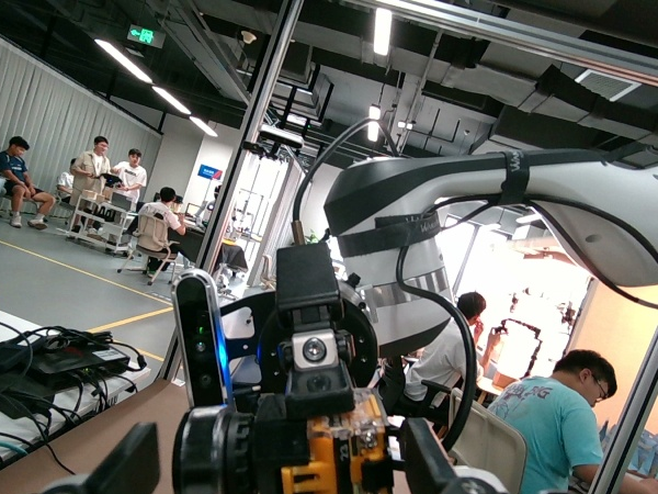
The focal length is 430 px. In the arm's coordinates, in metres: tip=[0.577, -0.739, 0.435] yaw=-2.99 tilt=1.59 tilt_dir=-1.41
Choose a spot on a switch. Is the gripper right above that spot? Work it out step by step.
Switch: pixel (335, 467)
Where the gripper would land: (283, 428)
Error right in the image ≈ 0.019 m
Error up in the image ≈ -0.019 m
Image right, in the arm's axes = (cos(yaw), sin(yaw)) = (cos(-2.99), sin(-2.99)) = (-0.989, -0.151)
Image up, in the arm's axes = (-sin(yaw), cos(yaw)) = (0.151, -0.989)
Move = error right × image right + error up × image up = 0.019 × (-0.989, -0.151) + (-0.019) × (0.151, -0.989) = (-0.022, 0.016) m
Goal = tip + move = (0.577, -0.739) + (-0.022, 0.016) = (0.555, -0.723) m
Length of the move = √((-0.022)² + 0.016²) = 0.027 m
Lined up (within 0.02 m)? 0.027 ≥ 0.02, so no
